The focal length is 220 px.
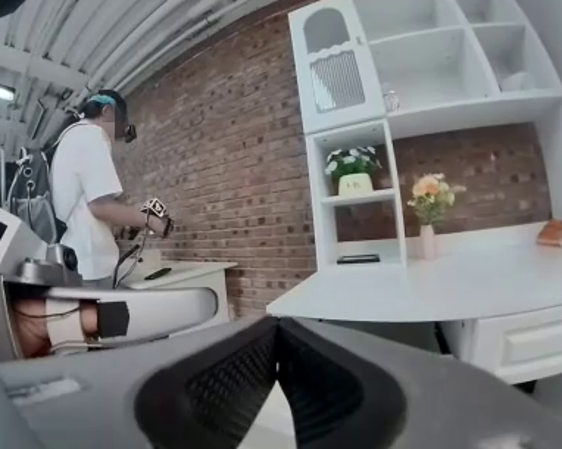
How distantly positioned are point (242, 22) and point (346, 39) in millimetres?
1138

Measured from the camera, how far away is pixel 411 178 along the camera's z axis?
889 mm

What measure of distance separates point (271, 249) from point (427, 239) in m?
0.755

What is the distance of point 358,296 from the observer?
478mm

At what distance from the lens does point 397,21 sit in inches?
29.86

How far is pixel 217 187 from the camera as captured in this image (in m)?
1.352

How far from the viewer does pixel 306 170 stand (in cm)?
110.5

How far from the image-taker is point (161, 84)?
165.5 cm

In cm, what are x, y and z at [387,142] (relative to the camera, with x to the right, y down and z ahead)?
(34.9, -26.4, 65.2)

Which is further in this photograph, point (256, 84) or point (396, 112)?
point (256, 84)

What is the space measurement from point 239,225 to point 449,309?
110.7 cm

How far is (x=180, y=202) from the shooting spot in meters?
1.503

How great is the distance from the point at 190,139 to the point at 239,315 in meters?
1.242

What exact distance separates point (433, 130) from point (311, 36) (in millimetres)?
645

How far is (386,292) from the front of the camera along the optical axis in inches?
18.85

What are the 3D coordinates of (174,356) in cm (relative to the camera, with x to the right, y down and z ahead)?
(-3.5, 4.5, 6.5)

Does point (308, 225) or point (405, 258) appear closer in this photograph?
point (405, 258)

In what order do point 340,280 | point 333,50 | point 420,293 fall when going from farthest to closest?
point 333,50 > point 340,280 > point 420,293

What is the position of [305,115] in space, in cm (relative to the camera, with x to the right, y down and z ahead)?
(9.1, -40.4, 76.4)

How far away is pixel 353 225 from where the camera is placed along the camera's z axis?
0.999 m

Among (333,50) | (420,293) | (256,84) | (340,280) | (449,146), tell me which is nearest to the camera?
(420,293)

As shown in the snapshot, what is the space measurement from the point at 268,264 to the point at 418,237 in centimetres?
75.1

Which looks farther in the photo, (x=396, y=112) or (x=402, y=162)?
(x=402, y=162)
